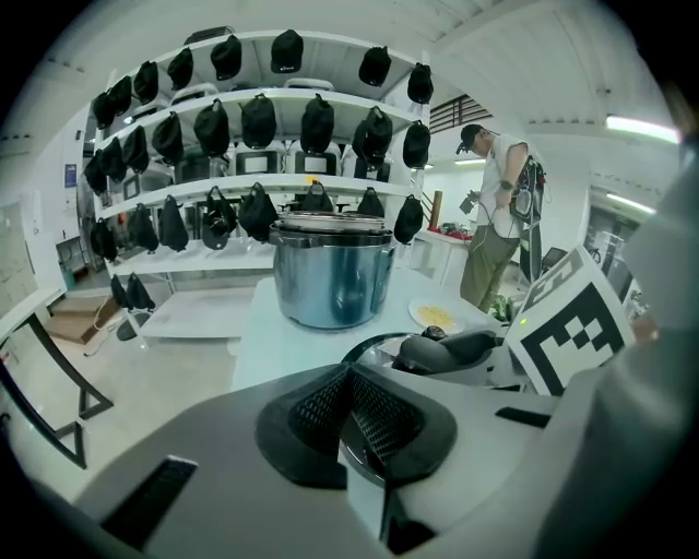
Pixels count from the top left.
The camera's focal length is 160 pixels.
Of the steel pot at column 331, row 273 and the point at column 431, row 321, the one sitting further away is the point at column 431, row 321.
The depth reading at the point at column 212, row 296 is one hundred twenty centimetres.
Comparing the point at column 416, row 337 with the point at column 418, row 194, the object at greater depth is the point at column 418, row 194.
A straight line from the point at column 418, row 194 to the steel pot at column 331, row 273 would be eighty-six centimetres long.
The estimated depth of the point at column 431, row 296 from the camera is fifty centimetres.
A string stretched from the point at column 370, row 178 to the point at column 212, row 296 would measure one hundred fifty-five centimetres.
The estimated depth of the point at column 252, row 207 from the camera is fifty-eight centimetres.
